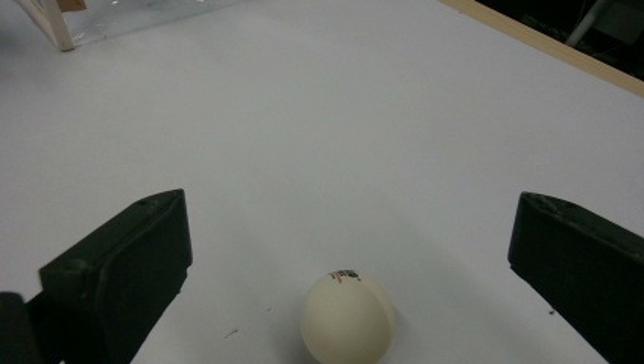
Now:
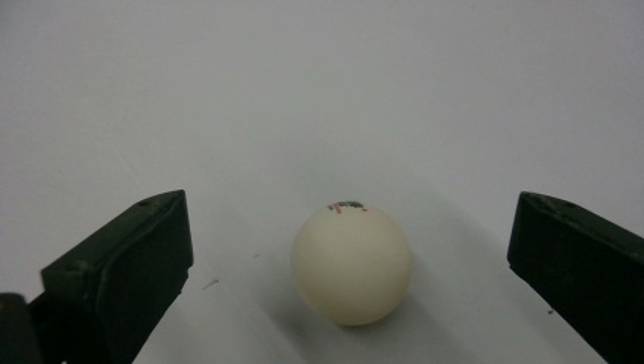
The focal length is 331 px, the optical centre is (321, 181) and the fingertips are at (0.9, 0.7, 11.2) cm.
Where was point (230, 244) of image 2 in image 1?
[246, 298]
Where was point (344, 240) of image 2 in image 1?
[344, 305]
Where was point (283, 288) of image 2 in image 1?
[291, 339]
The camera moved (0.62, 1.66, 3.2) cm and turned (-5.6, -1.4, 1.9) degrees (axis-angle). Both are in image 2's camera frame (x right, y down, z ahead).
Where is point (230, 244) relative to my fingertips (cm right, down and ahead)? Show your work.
In image 1: (246, 298)
Lens distortion: small
Corrected for the turn = (246, 298) rotated by (5.6, 1.4, -1.9) degrees = (260, 264)
Parallax in x = 260 - 230 = 30 px
Pixels from centre = 260 - 321 = -61 px
Depth = (focal length · move right - pixels from centre · move ahead) / parallax = (331 · 0.62 - (-61) · 3.2) / 30 = (205.22 - (-195.2)) / 30 = 400.42 / 30 = 13.3 cm
Right of the camera = (x - centre x) · depth / focal length = (230 - 321) · 13.3 / 331 = -3.7 cm
Down from the camera = (y - centre y) · depth / focal length = (244 - 181) · 13.3 / 331 = 2.5 cm
From the fingertips = (right, down, depth) - fingertips = (-3.7, 2.5, 13.3) - (0.9, 0.7, 11.2) = (-4.6, 1.8, 2.1) cm
Would closing now pinch that exact spot? no
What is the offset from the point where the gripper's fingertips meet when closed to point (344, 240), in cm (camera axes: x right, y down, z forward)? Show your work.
In image 1: (344, 305)
Lens distortion: small
Corrected for the turn = (344, 305) rotated by (5.6, 1.4, -1.9) degrees = (355, 269)
Parallax in y = 269 - 240 = 29 px
Pixels from centre = 269 - 181 = 88 px
Depth = (focal length · move down - pixels from centre · move ahead) / parallax = (331 · 1.66 - 88 · 3.2) / 29 = (549.46 - 281.6) / 29 = 267.86 / 29 = 9.2 cm
Right of the camera = (x - centre x) · depth / focal length = (344 - 321) · 9.2 / 331 = 0.6 cm
Down from the camera = (y - centre y) · depth / focal length = (240 - 181) · 9.2 / 331 = 1.6 cm
From the fingertips = (right, down, depth) - fingertips = (0.6, 1.6, 9.2) - (0.9, 0.7, 11.2) = (-0.3, 0.9, -2.0) cm
Would closing now pinch that exact spot? yes
